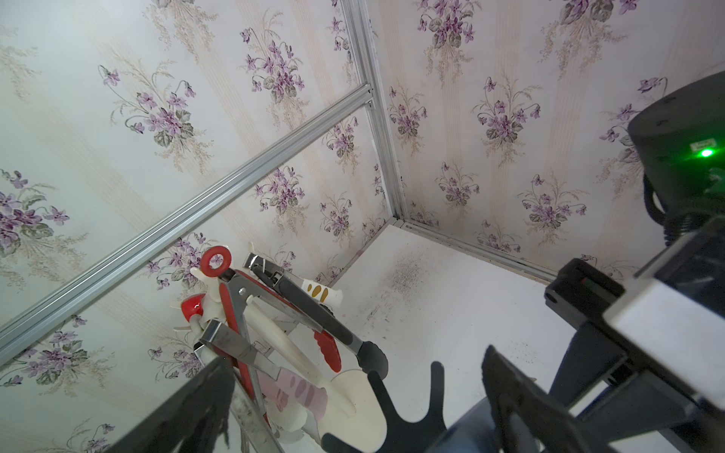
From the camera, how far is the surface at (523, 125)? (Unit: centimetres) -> 49.6 centimetres
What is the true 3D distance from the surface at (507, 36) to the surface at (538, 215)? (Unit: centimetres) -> 35.6 centimetres
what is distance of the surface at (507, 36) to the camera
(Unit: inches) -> 17.1 inches
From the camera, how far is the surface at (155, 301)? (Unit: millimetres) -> 471 millimetres
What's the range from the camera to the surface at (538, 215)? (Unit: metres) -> 0.583 metres
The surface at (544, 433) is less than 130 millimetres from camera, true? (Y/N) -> Y
